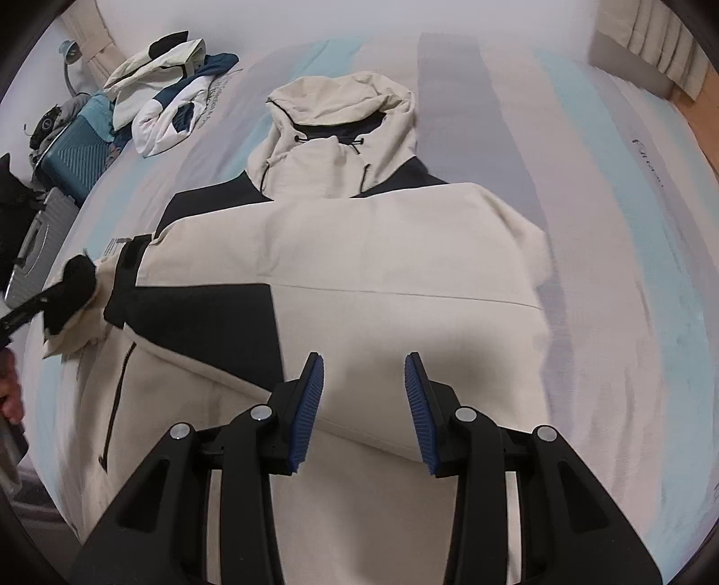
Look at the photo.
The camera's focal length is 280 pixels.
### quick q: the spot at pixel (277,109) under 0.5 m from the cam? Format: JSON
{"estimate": true}

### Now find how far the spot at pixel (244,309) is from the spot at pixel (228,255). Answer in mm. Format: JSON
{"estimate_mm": 66}

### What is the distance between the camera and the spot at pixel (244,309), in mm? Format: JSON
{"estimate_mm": 225}

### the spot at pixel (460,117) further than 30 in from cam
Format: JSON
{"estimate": false}

